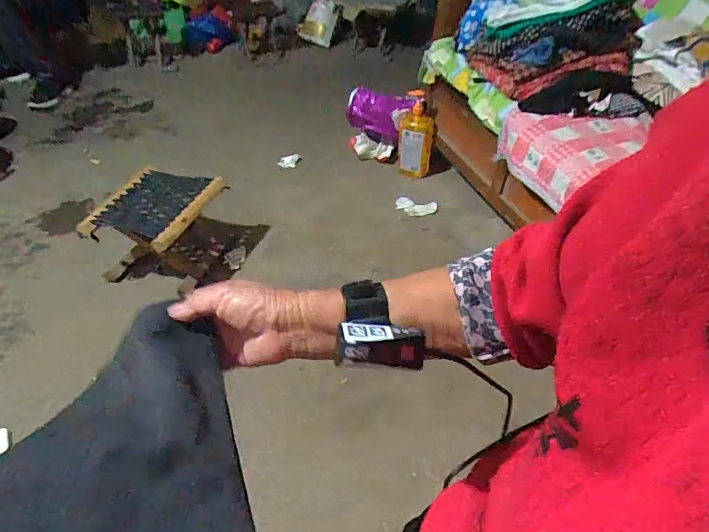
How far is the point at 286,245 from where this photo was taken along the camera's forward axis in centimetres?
131.9

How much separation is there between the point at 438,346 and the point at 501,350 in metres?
0.052

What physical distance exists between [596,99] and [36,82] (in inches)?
88.83

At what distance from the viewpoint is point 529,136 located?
106.4 centimetres

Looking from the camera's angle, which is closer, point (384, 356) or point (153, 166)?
point (384, 356)

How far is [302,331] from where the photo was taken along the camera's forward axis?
1.219 feet

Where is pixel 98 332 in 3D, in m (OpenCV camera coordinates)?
(-0.687, 0.177, 1.181)

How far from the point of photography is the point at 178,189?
115.5 centimetres

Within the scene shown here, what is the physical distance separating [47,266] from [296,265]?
665 millimetres

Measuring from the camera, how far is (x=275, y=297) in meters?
0.375

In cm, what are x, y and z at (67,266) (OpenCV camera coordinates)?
(-75.7, 0.1, 116.1)

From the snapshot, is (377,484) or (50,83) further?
(50,83)

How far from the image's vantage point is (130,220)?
111.5 centimetres

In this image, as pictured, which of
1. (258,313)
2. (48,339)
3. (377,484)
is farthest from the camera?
(48,339)

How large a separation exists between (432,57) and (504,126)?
37.8 cm

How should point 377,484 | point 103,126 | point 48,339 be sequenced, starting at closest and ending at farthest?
point 377,484 → point 48,339 → point 103,126

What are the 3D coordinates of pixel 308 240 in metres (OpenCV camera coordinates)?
(-0.140, -0.077, 1.348)

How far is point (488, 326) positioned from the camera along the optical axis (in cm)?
36.1

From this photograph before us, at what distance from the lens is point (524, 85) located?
3.768ft

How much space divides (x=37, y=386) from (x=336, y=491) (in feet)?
2.541

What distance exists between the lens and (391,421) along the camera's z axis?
85.9 cm

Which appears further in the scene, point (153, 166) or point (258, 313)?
point (153, 166)

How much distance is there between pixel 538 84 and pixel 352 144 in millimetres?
738
